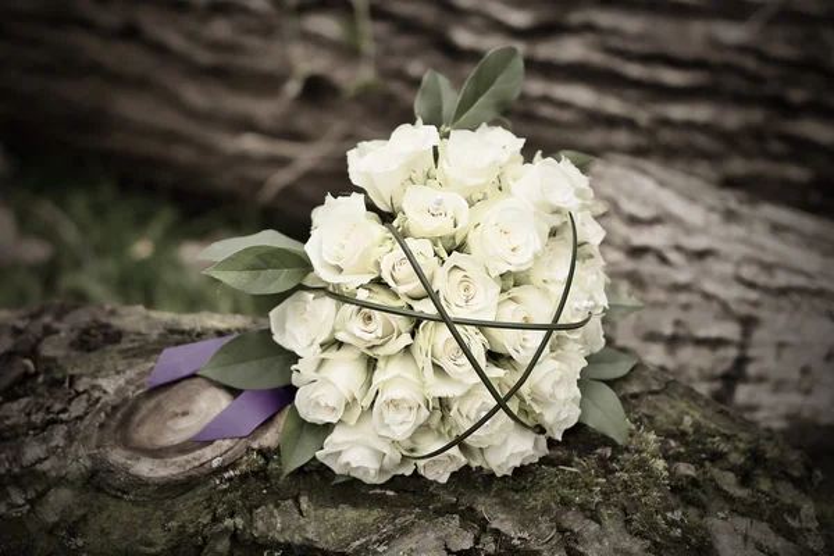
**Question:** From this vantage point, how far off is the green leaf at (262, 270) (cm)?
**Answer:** The depth is 66.4 cm.

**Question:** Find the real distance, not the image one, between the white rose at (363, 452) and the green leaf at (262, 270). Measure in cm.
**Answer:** It's about 13.2 cm.

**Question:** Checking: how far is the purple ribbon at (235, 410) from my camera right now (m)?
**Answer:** About 0.710 m.

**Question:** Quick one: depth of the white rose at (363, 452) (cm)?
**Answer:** Estimated at 65.4 cm.

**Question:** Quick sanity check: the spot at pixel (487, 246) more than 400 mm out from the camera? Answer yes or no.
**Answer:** Yes.

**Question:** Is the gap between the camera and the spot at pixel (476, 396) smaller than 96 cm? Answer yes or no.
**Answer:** Yes.

